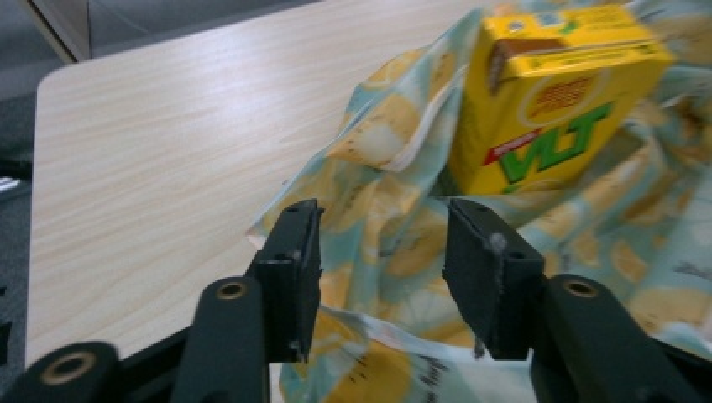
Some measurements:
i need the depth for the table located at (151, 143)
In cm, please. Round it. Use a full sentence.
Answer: The distance between the lens and the table located at (151, 143) is 26 centimetres.
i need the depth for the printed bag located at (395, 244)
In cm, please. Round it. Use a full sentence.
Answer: The distance between the lens and the printed bag located at (395, 244) is 18 centimetres.
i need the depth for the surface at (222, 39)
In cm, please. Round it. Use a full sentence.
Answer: The distance between the lens and the surface at (222, 39) is 33 centimetres.
